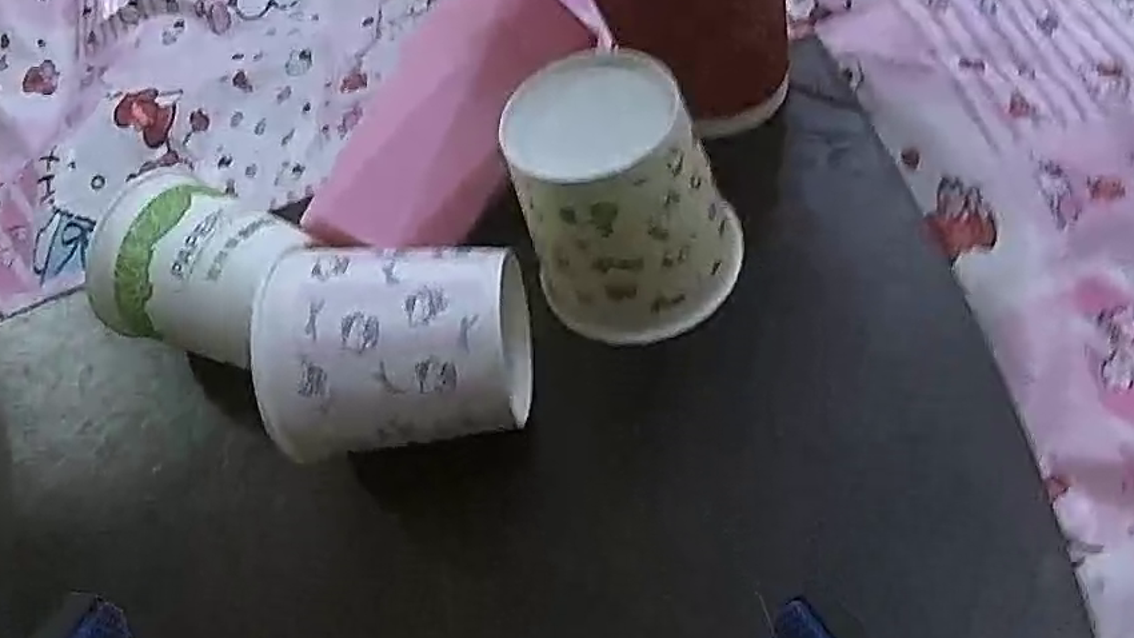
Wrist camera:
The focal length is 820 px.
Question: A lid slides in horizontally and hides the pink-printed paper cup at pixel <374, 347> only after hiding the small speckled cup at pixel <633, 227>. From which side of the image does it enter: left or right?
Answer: right

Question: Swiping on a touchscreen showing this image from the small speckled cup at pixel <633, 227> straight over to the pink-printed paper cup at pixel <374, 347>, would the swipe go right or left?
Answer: left

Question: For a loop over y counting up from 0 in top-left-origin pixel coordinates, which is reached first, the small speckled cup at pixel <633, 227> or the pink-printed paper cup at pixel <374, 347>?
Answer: the small speckled cup

